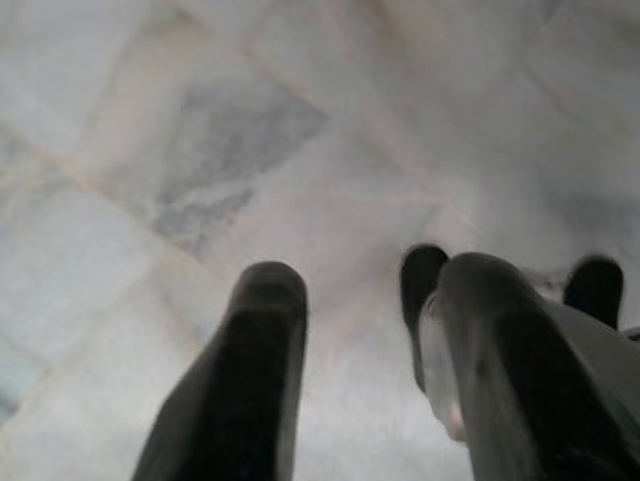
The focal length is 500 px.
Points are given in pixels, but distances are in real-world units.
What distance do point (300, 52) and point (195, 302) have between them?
348 millimetres

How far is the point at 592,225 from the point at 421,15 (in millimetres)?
345

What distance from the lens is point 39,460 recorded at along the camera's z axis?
68.0cm

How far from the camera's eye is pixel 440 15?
630 millimetres

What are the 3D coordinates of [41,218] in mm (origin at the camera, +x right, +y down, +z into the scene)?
(-364, -29, 667)

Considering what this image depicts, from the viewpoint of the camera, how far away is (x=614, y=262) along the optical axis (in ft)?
2.056

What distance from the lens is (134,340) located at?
0.667 meters

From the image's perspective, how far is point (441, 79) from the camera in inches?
24.87

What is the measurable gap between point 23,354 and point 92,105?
343 mm

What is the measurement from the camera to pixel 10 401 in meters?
0.678

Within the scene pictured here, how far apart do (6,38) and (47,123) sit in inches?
4.56

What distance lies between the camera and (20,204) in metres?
0.667

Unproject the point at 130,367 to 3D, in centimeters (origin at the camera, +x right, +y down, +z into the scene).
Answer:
(-25.2, 16.9, 66.8)

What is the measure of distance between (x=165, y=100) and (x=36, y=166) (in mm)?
190

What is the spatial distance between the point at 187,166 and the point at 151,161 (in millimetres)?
47

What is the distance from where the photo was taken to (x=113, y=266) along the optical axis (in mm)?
664

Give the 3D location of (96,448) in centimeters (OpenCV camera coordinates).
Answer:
(-30.3, 28.1, 67.5)

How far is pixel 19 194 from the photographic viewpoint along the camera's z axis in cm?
66.7
